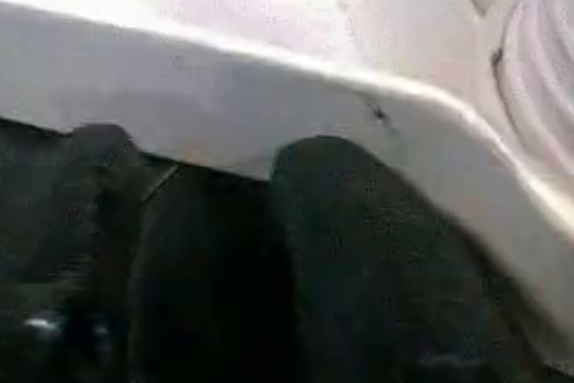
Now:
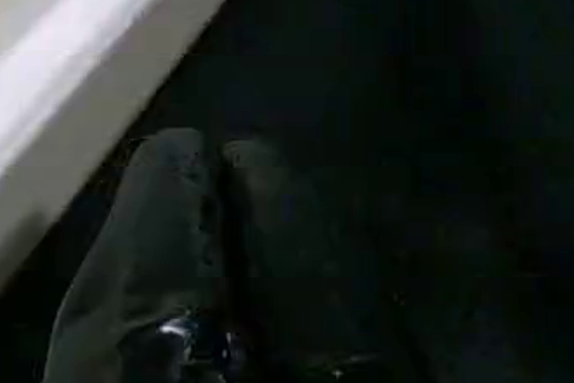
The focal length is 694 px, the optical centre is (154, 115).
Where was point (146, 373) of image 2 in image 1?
on the gripper
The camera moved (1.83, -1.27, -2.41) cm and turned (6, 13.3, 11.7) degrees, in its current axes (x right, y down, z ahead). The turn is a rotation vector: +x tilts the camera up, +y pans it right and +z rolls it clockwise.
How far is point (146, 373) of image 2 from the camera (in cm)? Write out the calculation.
Match in image 1: it moves with the camera, so can't triangulate
Depth by eye ~ 4.5 cm
